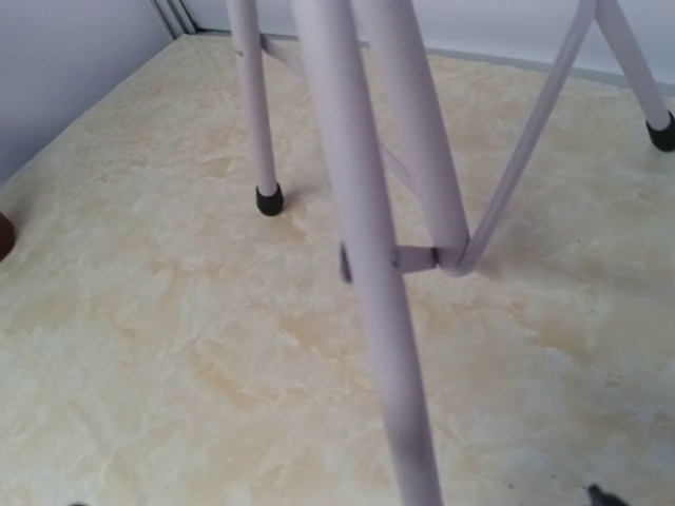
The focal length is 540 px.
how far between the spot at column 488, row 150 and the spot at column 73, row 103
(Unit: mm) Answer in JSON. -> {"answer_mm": 606}
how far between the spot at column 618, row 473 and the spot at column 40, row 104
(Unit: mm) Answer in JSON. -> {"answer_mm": 763}
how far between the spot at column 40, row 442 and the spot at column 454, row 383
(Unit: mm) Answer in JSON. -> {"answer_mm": 268}
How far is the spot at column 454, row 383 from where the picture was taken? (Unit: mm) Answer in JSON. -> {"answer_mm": 257}
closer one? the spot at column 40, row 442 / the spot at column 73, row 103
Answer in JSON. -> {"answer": "spot at column 40, row 442"}
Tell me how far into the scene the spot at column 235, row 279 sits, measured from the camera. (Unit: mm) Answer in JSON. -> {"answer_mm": 356}
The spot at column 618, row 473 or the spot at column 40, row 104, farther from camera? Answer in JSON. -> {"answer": "spot at column 40, row 104"}
